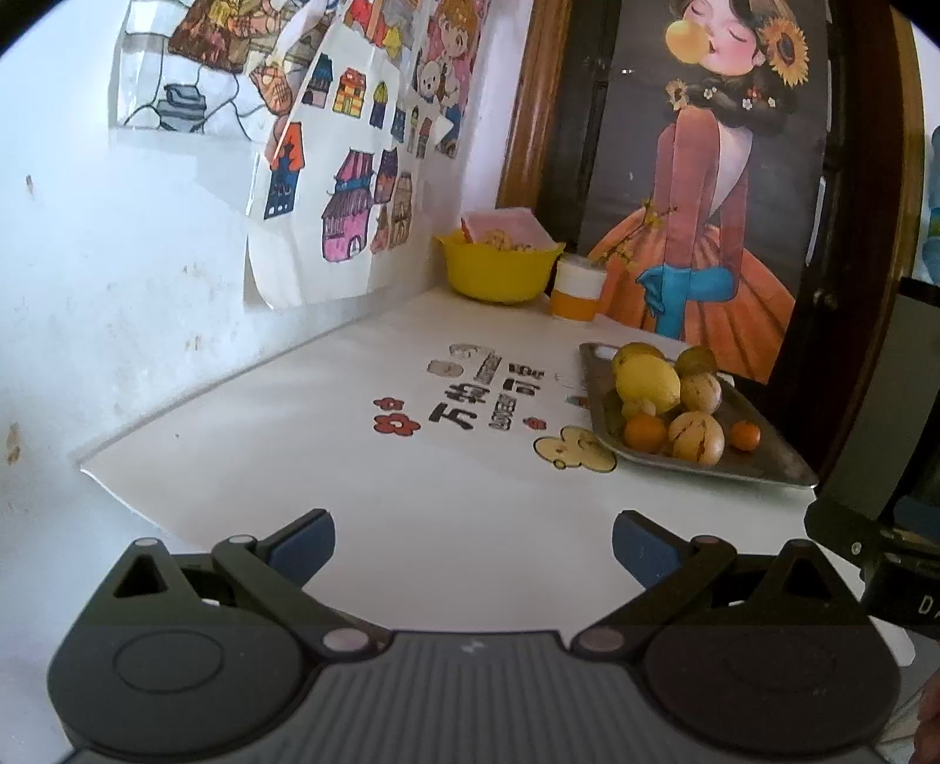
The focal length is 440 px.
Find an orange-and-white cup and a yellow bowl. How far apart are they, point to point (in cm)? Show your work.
Orange-and-white cup: pixel (579, 282), depth ≈ 64.7 cm
Yellow bowl: pixel (487, 274), depth ≈ 63.8 cm
Offset across the image ≈ 14.4 cm
Depth offset = 64.7 - 63.8 = 0.9 cm
Straight-line distance = sqrt(offset across the image^2 + depth offset^2) = sqrt(14.4^2 + 0.9^2) = 14.4 cm
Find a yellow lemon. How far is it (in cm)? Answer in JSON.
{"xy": [644, 378], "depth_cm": 36.0}
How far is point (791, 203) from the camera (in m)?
0.77
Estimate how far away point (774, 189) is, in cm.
77.3
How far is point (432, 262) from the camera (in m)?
0.69
